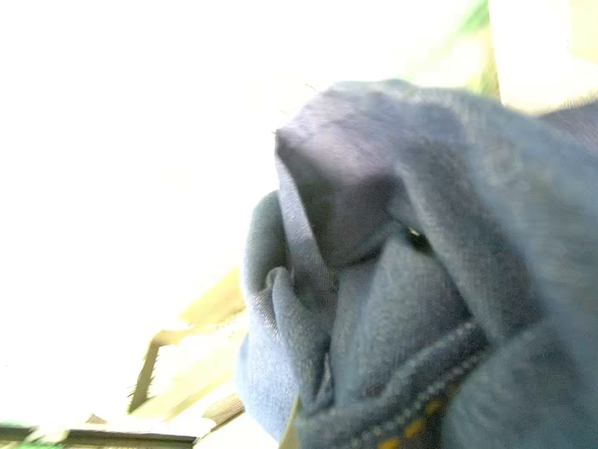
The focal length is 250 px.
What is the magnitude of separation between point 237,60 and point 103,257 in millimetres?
356

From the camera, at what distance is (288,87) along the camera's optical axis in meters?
0.303

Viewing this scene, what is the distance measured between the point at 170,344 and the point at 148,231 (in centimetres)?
20.7

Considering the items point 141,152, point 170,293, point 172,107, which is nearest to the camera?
point 172,107

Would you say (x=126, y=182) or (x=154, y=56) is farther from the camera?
(x=126, y=182)

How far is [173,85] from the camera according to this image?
29.9cm

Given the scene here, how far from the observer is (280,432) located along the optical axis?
94 mm

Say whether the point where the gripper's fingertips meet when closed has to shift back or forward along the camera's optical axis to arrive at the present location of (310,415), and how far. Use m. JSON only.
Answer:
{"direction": "back", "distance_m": 0.029}

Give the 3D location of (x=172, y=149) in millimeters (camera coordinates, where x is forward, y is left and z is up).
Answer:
(341, 157, 89)

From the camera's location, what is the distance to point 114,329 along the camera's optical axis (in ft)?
1.747

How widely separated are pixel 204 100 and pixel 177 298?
1.113ft

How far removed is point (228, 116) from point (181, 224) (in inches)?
6.92

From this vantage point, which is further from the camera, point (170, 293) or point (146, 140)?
point (170, 293)

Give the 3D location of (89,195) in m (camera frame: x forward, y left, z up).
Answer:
(0.378, 0.277, 0.037)

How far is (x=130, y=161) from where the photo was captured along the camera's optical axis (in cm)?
35.1

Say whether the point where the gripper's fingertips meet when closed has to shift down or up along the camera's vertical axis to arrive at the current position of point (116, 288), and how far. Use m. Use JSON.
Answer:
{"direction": "down", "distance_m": 0.053}

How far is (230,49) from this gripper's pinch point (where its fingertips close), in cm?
30.1

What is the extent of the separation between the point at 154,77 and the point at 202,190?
134 mm

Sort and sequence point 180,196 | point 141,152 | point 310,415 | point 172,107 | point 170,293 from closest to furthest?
1. point 310,415
2. point 172,107
3. point 141,152
4. point 180,196
5. point 170,293

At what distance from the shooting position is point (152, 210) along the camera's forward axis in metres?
0.392

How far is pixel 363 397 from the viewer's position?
69 mm

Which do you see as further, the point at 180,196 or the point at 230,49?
the point at 180,196

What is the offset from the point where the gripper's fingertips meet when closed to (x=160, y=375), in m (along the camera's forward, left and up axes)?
(0.356, 0.235, -0.183)

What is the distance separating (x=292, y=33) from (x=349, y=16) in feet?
0.210

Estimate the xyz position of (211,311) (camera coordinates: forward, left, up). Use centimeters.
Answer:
(47.7, 15.2, -14.5)

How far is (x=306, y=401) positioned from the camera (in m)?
0.070

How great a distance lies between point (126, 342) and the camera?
558mm
